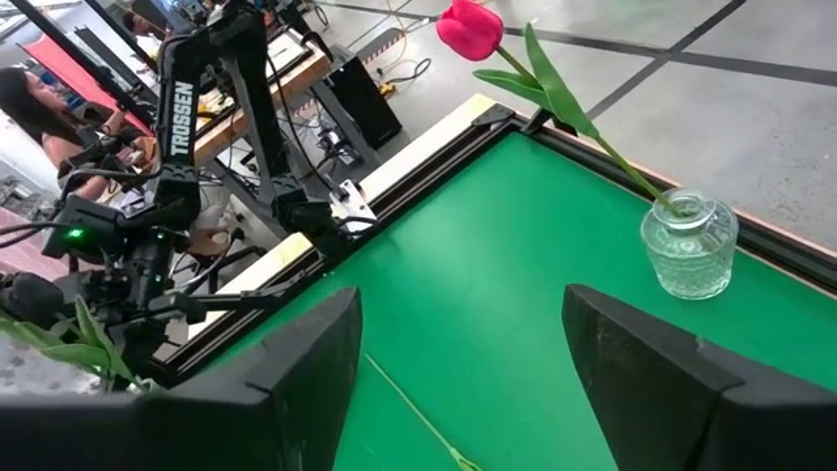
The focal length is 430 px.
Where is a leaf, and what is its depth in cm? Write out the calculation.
Location: (504, 79)
Edge pixels: (482, 69), (545, 97)
Size in pixels = sqrt((545 - 482)**2 + (97 - 69)**2) = 69 px
Physical size ~ 5.5 cm
Distance from the camera = focal length * physical size / size in pixels = 430 * 5.5 / 69 = 34.3 cm
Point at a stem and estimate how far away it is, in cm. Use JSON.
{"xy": [625, 165], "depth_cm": 35.1}
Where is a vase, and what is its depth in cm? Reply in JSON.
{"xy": [689, 237], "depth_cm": 35.9}
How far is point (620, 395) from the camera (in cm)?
8.1
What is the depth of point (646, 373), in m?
0.073
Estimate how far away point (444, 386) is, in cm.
48.0
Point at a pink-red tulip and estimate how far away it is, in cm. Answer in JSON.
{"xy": [468, 25], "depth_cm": 30.4}
